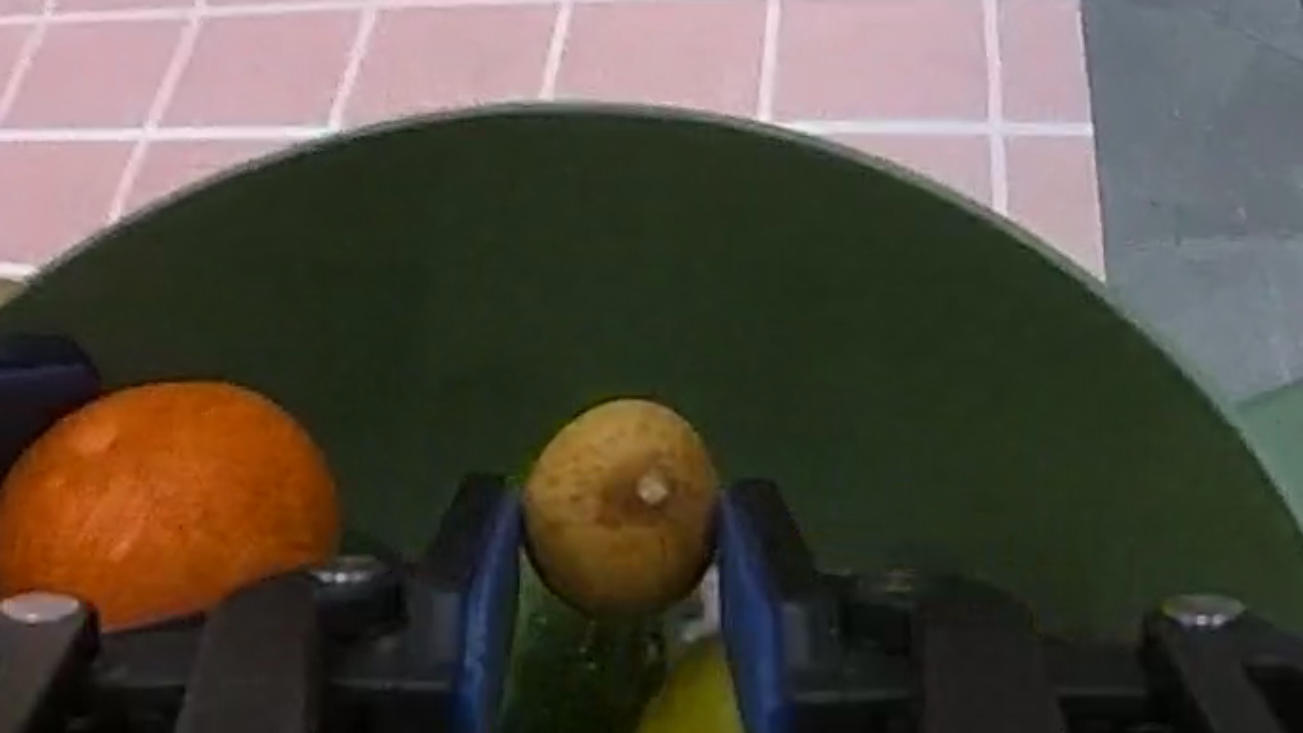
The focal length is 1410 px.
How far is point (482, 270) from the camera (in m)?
0.195
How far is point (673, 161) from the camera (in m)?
0.182
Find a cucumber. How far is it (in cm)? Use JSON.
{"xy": [569, 720], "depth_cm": 17.8}
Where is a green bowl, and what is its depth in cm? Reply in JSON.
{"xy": [835, 268], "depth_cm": 18.0}
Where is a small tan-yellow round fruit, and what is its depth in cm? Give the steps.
Location: (624, 504)
Edges: (616, 398), (628, 616)
Apparent span = √((628 - 616)² + (616 - 398)²) = 218 px
Physical span ≈ 2.2 cm
Depth = focal length · physical span / apparent span = 1410 · 2.2 / 218 = 14.2 cm
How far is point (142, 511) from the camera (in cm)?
15.7
